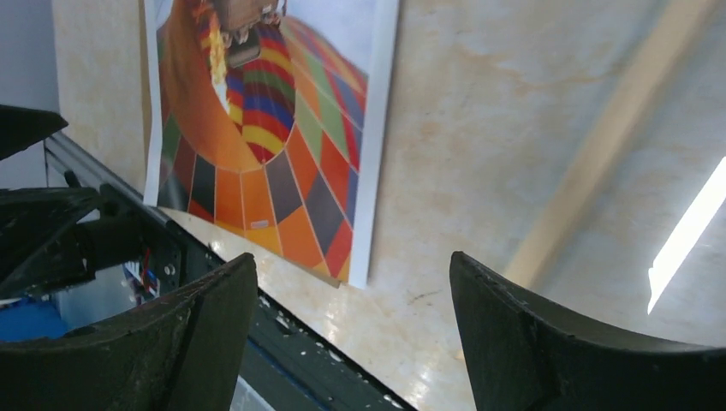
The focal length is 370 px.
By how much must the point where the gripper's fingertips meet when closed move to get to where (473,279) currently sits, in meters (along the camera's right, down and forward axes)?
(0.039, 0.003, -0.030)

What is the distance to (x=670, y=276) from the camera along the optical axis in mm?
186

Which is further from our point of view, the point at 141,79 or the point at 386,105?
the point at 141,79

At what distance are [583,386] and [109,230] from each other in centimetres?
50.5

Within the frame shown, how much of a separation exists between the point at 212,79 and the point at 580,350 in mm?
366

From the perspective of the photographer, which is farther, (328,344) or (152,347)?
(328,344)

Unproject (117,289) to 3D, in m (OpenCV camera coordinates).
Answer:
(-0.375, 0.125, 0.559)

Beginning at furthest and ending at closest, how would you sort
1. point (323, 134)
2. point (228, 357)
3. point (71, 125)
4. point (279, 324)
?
point (71, 125) > point (279, 324) > point (323, 134) > point (228, 357)

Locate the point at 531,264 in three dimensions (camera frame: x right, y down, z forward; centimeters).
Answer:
(10.1, 3.4, 22.3)

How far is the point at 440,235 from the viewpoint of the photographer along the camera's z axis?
25.3cm

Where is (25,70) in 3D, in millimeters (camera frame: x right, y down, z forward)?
(-509, -207, 552)

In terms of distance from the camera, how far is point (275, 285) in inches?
14.31

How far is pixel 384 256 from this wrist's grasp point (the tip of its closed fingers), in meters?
0.136

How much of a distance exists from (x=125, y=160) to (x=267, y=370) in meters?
0.325

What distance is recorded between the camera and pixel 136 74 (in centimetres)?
41.9

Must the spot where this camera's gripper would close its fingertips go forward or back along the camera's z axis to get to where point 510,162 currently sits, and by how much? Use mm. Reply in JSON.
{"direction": "forward", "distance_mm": 69}

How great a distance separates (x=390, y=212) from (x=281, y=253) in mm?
123

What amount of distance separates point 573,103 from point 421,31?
0.326 ft

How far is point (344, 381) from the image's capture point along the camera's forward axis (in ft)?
1.095

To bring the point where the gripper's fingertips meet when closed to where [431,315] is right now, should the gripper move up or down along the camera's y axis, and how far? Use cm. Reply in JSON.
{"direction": "down", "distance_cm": 5.8}

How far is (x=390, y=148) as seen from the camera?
260 mm

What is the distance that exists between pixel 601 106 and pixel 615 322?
4.66 inches

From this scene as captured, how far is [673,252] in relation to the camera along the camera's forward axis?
0.184m

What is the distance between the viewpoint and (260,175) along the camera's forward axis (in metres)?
0.336

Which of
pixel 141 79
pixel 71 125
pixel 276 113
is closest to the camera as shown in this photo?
pixel 276 113

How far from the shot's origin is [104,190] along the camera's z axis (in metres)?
0.510

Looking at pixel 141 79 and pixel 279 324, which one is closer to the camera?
pixel 279 324
